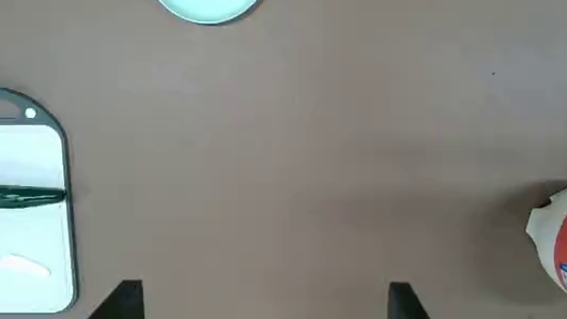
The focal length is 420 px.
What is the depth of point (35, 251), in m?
0.66
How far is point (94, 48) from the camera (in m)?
0.62
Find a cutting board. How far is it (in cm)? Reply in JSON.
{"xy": [9, 257], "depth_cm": 65.9}
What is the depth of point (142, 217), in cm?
65.2
